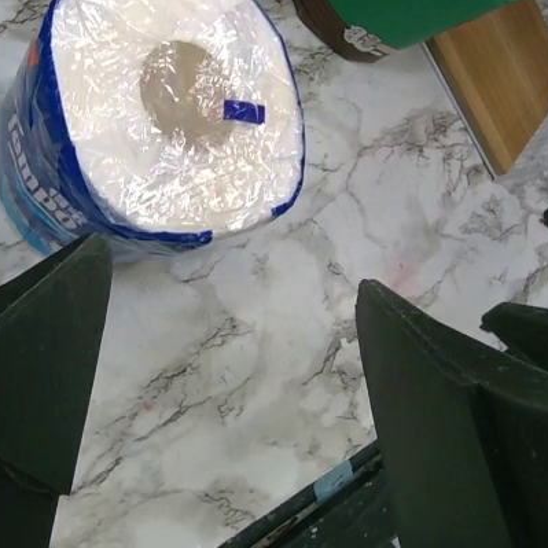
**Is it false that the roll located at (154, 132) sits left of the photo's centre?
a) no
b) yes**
a) no

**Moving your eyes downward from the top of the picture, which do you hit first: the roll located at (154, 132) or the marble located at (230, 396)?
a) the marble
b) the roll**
b) the roll

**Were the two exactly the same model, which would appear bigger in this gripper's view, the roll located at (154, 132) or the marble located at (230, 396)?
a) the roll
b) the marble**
a) the roll

